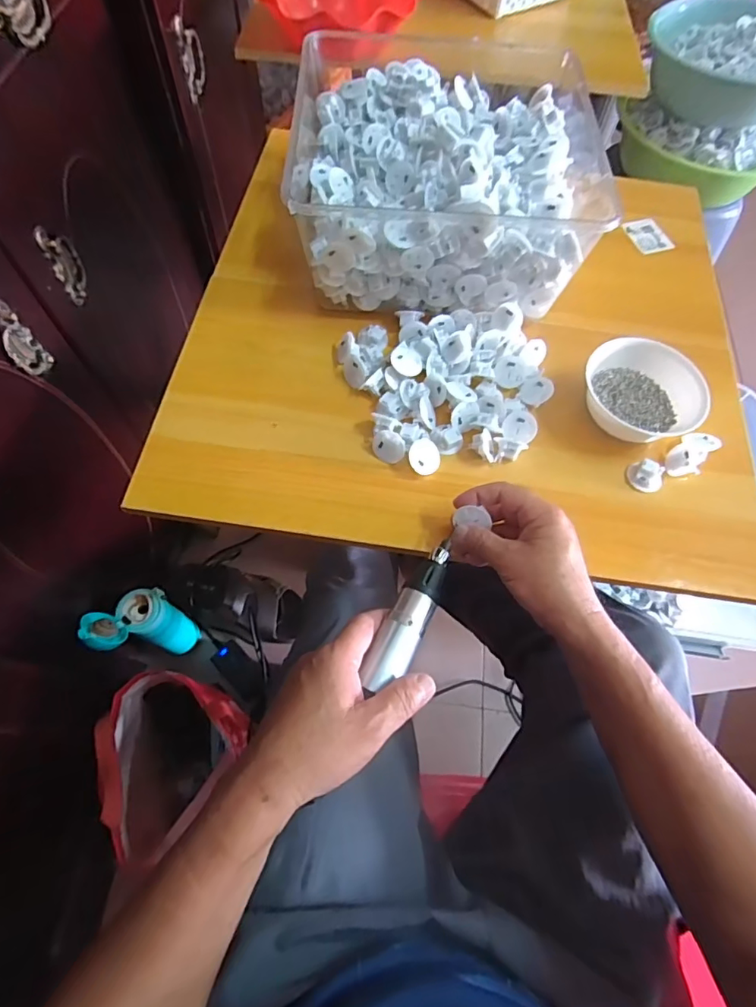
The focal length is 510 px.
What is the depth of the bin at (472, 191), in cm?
57.7
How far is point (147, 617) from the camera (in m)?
0.752
